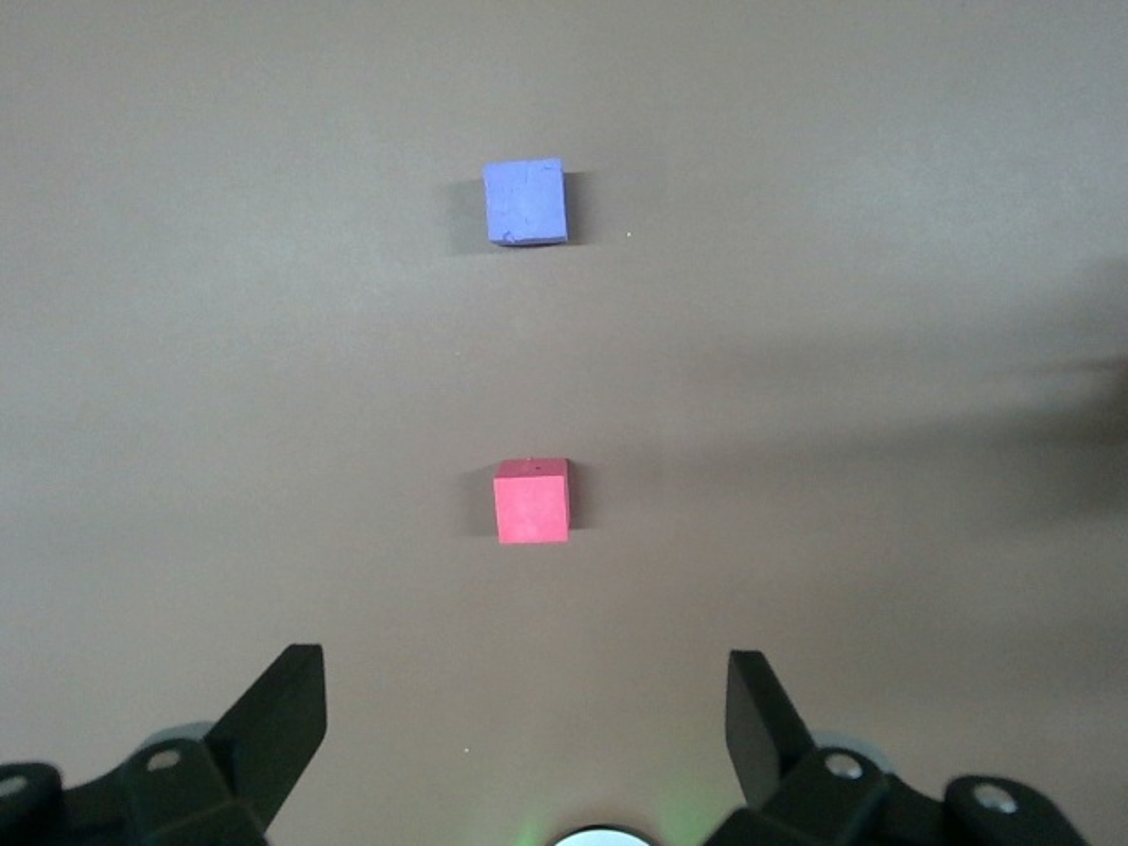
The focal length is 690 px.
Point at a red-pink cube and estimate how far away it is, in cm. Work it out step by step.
Location: (531, 485)
Opposite edges: (530, 459), (533, 541)
Size in the image = √((533 − 530)² + (541 − 459)²) = 82 px
Actual size ≈ 7.4 cm
Depth = focal length × actual size / size in the image = 690 × 7.4 / 82 = 62.3 cm
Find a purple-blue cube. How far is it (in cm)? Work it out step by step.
Location: (526, 215)
Opposite edges: (522, 160), (528, 243)
Size in the image = √((528 − 522)² + (243 − 160)²) = 83 px
Actual size ≈ 6.2 cm
Depth = focal length × actual size / size in the image = 690 × 6.2 / 83 = 51.5 cm
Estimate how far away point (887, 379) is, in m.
0.613
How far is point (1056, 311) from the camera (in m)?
0.597
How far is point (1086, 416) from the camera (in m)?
0.615
